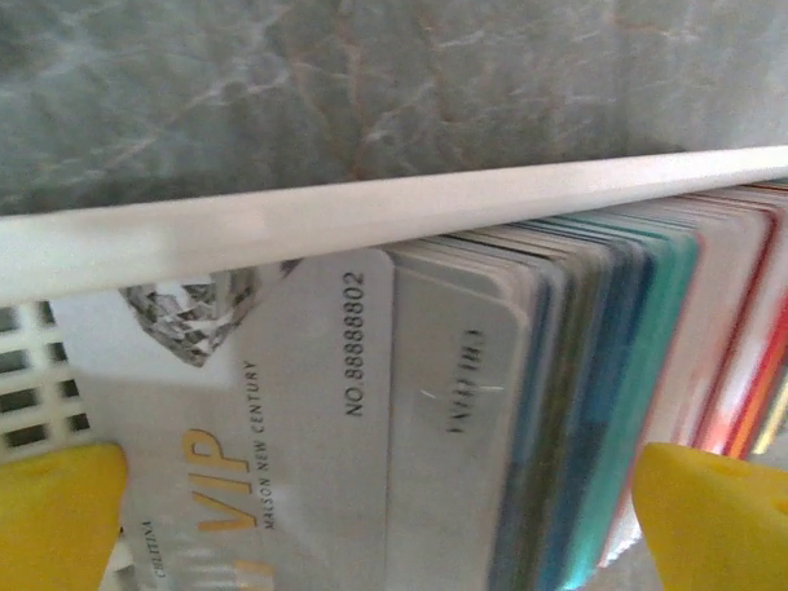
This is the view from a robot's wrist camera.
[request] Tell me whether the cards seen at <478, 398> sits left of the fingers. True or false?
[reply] false
